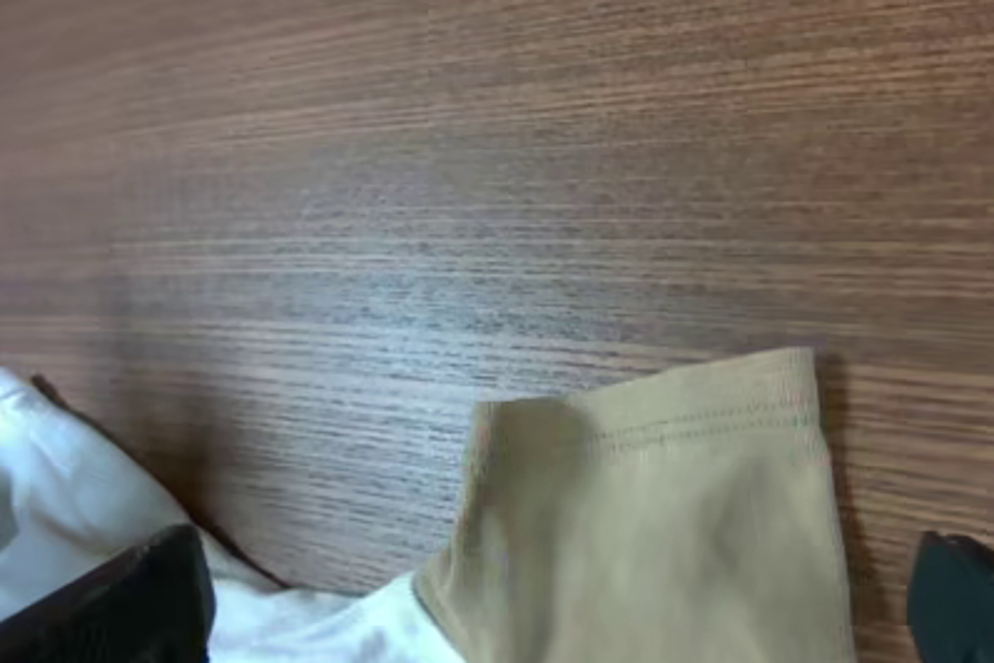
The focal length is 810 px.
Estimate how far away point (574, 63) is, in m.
0.20
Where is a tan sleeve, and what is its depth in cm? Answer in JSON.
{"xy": [634, 584], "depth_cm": 15.9}
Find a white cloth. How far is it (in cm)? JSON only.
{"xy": [325, 659], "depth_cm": 17.7}
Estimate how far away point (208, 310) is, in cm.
23.2
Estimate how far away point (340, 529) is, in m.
0.19
